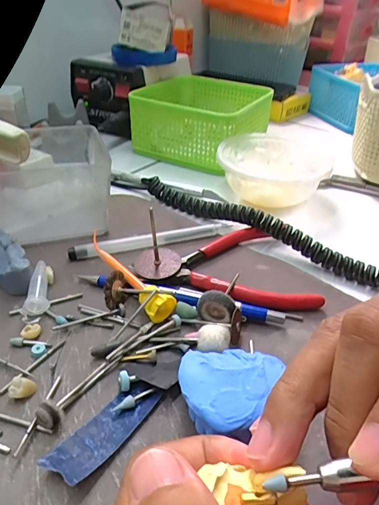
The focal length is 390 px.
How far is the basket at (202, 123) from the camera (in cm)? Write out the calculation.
Opposite edges: (129, 107), (266, 130)
Real size ≈ 16.4 cm
Size in pixels = √((266 − 129)² + (130 − 107)²) = 139 px
Depth = focal length × real size ÷ size in pixels = 390 × 16.4 ÷ 139 = 46.0 cm
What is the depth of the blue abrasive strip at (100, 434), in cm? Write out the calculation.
Opposite edges: (58, 473), (158, 390)
Real size ≈ 6.0 cm
Size in pixels = √((158 − 58)² + (473 − 390)²) = 130 px
Depth = focal length × real size ÷ size in pixels = 390 × 6.0 ÷ 130 = 18.0 cm
